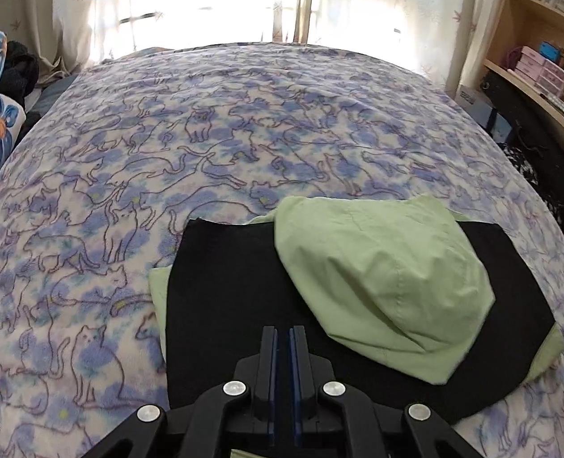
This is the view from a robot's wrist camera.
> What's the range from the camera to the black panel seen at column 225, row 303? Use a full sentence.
Relative to the camera, the black panel seen at column 225, row 303 sits at a depth of 27.0 cm.
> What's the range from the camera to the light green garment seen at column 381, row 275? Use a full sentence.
Relative to the camera, the light green garment seen at column 381, row 275 sits at a depth of 23.2 cm.
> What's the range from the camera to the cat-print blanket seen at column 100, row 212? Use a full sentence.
Relative to the camera, the cat-print blanket seen at column 100, row 212 sits at a depth of 36.1 cm.
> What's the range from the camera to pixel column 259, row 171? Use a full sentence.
Relative to the camera, pixel column 259, row 171 sits at a depth of 43.6 cm.
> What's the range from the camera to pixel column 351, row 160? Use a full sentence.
Relative to the camera, pixel column 351, row 160 sits at a depth of 47.9 cm.
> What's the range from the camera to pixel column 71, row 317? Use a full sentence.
Relative to the camera, pixel column 71, row 317 sits at a depth of 24.8 cm.
